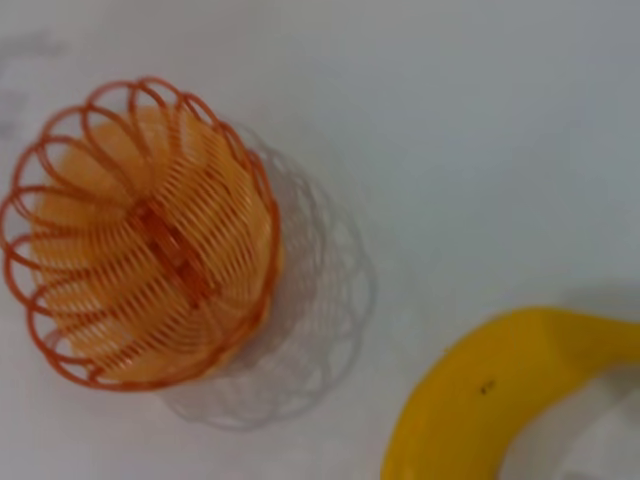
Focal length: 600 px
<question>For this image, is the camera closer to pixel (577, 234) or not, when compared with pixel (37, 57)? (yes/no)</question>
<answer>Yes.</answer>
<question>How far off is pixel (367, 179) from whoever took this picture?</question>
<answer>29.1 centimeters.</answer>
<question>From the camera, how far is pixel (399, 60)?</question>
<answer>32.3 centimeters.</answer>
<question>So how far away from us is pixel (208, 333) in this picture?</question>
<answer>27.4 centimeters.</answer>
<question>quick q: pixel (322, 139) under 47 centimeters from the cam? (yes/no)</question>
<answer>Yes.</answer>
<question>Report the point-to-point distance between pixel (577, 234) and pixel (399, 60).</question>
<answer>13.9 centimeters.</answer>
